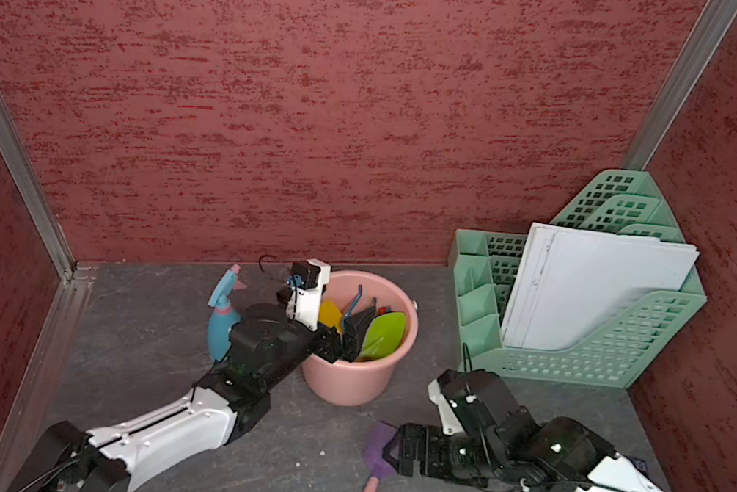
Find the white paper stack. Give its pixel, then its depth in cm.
(562, 276), 92.8 cm
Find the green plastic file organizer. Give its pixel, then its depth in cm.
(622, 336), 92.8 cm
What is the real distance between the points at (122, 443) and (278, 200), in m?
0.728
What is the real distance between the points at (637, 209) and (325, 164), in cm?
59.2
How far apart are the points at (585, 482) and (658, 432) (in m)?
0.626
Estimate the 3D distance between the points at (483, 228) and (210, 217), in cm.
61.1
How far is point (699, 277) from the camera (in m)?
0.858
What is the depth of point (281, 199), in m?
1.121
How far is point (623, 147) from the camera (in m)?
1.028
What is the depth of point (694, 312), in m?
0.847
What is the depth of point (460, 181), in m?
1.087
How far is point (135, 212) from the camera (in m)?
1.159
